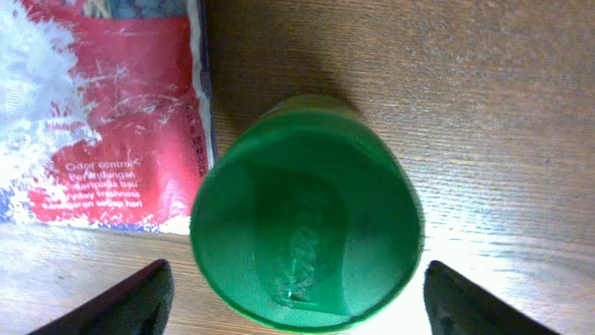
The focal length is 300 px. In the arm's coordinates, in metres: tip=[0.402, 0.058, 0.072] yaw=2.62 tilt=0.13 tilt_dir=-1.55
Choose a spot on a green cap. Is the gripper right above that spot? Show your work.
Green cap: at (307, 236)
Going straight down, the gripper lands at: (294, 277)
Gap right in the image: about 0.004 m
Gap up in the image: about 0.021 m
Image right, in the arm's axes = (cos(yaw), sin(yaw)) = (cos(2.62), sin(2.62)) = (-0.867, 0.498)
Image up, in the arm's axes = (-sin(yaw), cos(yaw)) = (-0.498, -0.867)
Move = gap right * image right + gap up * image up = 0.004 * (-0.867, 0.498) + 0.021 * (-0.498, -0.867) = (-0.014, -0.016) m
New position = tip + move = (0.402, 0.058) + (-0.014, -0.016) = (0.388, 0.042) m
Length of the move = sqrt((-0.014)^2 + (-0.016)^2) = 0.021 m
Lined up (within 0.02 m)? 0.021 >= 0.02, so no
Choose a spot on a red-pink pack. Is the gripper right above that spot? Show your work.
Red-pink pack: at (102, 111)
Going straight down, the gripper lands at: (294, 277)
Gap right in the image: about -0.066 m
Gap up in the image: about 0.049 m
Image right, in the arm's axes = (cos(yaw), sin(yaw)) = (cos(2.62), sin(2.62)) = (-0.867, 0.498)
Image up, in the arm's axes = (-sin(yaw), cos(yaw)) = (-0.498, -0.867)
Move = gap right * image right + gap up * image up = -0.066 * (-0.867, 0.498) + 0.049 * (-0.498, -0.867) = (0.033, -0.075) m
New position = tip + move = (0.402, 0.058) + (0.033, -0.075) = (0.435, -0.017) m
Length of the move = sqrt(0.033^2 + (-0.075)^2) = 0.082 m
Lined up (within 0.02 m)? 0.082 >= 0.02, so no
